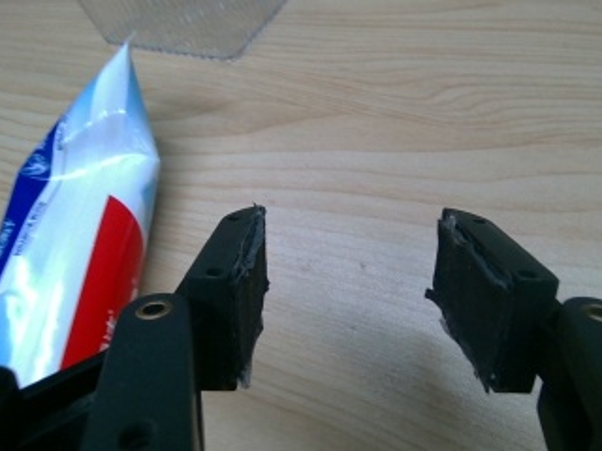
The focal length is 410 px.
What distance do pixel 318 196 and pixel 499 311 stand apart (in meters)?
0.099

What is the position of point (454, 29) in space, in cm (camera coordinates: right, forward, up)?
(7.8, 20.4, 10.0)

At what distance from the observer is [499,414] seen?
0.363ft

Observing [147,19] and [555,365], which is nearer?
[555,365]

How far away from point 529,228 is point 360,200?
0.061 m

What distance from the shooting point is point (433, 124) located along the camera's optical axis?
0.171 m

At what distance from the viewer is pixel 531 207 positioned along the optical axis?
14.2 centimetres

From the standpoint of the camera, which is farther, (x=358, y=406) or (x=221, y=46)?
(x=221, y=46)

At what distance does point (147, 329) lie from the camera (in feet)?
0.211

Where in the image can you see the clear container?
(183, 23)

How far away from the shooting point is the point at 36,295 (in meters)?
0.121

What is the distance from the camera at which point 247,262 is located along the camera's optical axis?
0.081 m

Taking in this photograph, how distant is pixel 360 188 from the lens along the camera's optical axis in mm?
160

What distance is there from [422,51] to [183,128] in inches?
4.82

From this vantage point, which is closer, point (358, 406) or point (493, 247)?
point (493, 247)

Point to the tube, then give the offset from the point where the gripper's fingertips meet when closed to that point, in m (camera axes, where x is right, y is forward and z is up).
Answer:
(63, 245), offset (-0.089, 0.020, 0.000)

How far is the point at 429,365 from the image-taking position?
4.76 inches

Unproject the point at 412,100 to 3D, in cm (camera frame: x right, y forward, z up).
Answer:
(5.0, 18.1, 5.6)

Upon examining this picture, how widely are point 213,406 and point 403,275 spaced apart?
7.4 cm
